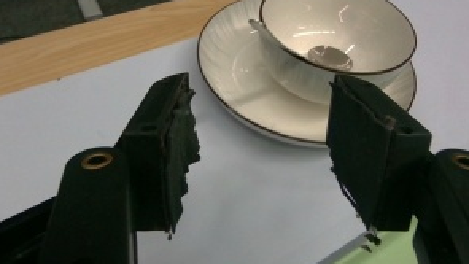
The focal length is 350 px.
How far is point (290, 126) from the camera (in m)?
0.27
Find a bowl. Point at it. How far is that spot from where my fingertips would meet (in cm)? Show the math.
Where the fingertips would meet: at (258, 113), depth ≈ 11.4 cm
Bowl: at (334, 31), depth ≈ 29.9 cm
Ahead = object depth - fingertip depth = 29.9 - 11.4 = 18.5 cm
Right of the fingertips ≈ 8.2 cm
Down from the fingertips ≈ -6.0 cm
Distance = sqrt(ahead^2 + right^2 + down^2) = sqrt(18.5^2 + 8.2^2 + (-6.0)^2) = 21.1 cm
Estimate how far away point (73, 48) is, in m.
0.35
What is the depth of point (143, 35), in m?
0.37
